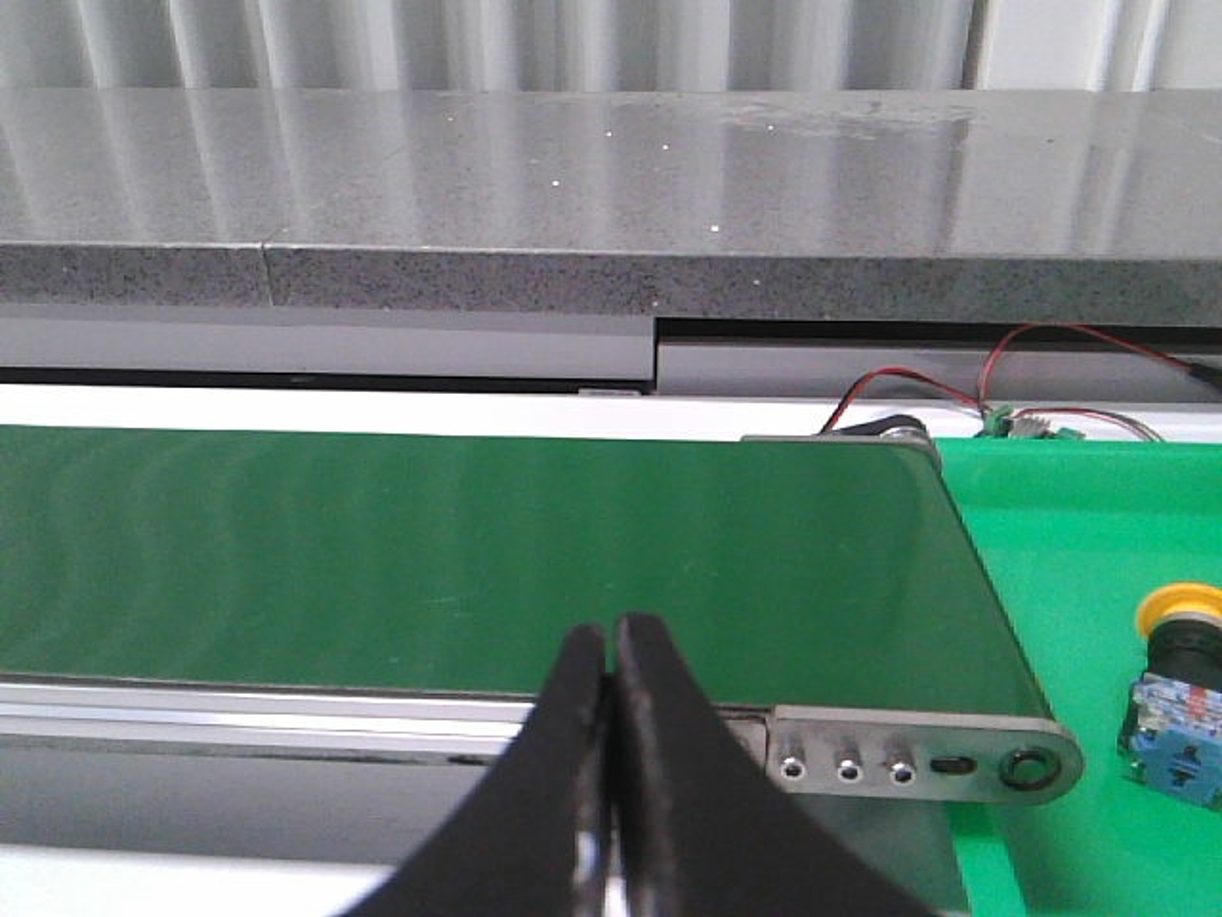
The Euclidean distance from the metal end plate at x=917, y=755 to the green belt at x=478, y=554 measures 5.9 in.
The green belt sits 12.5 in from the camera.
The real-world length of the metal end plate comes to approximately 3.3 in.
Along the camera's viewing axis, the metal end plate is 9.9 in out.
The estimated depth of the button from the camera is 12.2 in.
